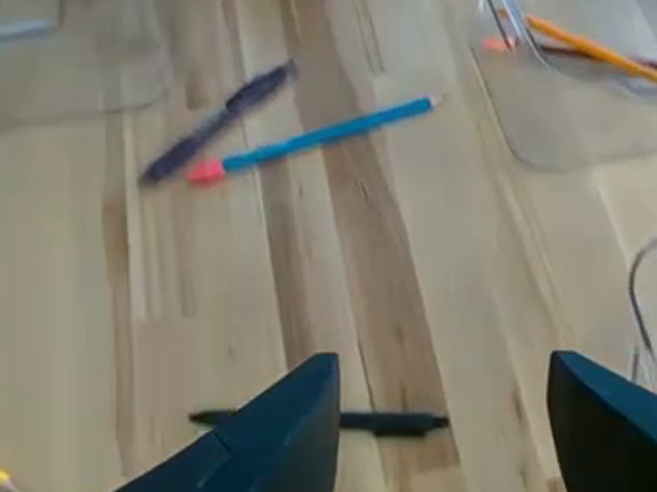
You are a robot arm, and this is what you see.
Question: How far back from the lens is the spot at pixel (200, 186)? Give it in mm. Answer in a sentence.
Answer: The camera sees the spot at pixel (200, 186) at a depth of 421 millimetres.

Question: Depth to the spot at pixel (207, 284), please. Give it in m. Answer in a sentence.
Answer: The depth of the spot at pixel (207, 284) is 0.390 metres.

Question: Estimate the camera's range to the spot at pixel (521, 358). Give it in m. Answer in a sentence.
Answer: The depth of the spot at pixel (521, 358) is 0.358 metres.

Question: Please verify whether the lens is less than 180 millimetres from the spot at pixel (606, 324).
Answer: no

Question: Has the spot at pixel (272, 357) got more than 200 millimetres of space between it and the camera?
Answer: yes

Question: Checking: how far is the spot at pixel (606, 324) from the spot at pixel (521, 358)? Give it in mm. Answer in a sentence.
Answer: The actual distance between the spot at pixel (606, 324) and the spot at pixel (521, 358) is close to 59 millimetres.

